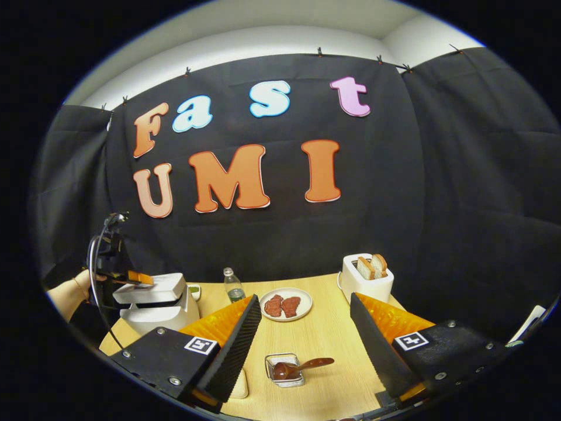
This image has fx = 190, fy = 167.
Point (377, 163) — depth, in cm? Maybe 76.0 centimetres.
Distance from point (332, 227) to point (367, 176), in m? Around 0.314 metres, point to point.
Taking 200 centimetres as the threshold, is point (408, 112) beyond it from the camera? nope
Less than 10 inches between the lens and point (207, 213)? nope
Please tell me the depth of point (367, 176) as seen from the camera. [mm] Looks like 776 millimetres.
